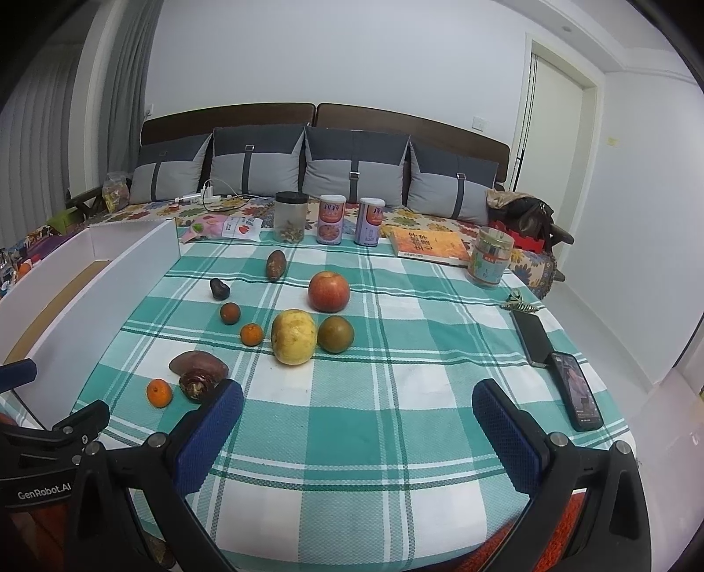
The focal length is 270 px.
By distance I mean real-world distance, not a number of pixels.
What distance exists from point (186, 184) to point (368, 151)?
106.5 centimetres

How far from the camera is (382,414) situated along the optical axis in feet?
0.95

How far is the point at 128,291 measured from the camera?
339 millimetres

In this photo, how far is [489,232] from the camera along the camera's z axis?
0.56 meters

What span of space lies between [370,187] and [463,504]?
4.682ft

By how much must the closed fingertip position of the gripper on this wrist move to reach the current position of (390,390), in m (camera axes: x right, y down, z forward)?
(0.041, 0.071, 0.193)

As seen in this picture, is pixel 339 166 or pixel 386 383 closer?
pixel 386 383

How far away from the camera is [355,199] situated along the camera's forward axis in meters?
1.38

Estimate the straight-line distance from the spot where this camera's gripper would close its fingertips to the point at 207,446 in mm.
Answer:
78

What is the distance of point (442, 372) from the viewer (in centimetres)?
35.4

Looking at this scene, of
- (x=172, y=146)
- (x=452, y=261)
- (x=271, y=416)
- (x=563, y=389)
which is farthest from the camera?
(x=172, y=146)

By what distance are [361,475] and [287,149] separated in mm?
1494

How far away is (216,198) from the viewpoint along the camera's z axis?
1203mm

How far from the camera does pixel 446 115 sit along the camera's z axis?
54.59 inches

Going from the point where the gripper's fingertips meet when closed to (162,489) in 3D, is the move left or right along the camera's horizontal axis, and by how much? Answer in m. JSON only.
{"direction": "left", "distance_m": 0.049}

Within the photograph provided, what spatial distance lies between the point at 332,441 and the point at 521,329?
404mm

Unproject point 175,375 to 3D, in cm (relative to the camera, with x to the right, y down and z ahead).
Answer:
(-23.0, 9.4, 28.2)

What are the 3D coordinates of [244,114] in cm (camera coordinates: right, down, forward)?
(-67.4, -114.0, 125.2)

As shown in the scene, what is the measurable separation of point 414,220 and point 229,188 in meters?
1.02

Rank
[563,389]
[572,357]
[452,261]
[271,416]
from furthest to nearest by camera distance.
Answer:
1. [452,261]
2. [572,357]
3. [563,389]
4. [271,416]

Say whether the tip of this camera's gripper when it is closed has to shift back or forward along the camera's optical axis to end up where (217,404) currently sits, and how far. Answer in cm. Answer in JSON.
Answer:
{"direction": "back", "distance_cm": 4.3}

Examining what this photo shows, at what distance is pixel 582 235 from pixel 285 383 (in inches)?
109.19

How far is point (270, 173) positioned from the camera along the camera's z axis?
1.29 meters

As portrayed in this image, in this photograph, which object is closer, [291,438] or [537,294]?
[291,438]

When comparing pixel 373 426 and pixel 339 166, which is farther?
pixel 339 166

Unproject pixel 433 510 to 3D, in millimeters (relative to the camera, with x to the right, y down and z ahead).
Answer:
(74, 198, 194)

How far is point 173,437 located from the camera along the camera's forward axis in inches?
2.46
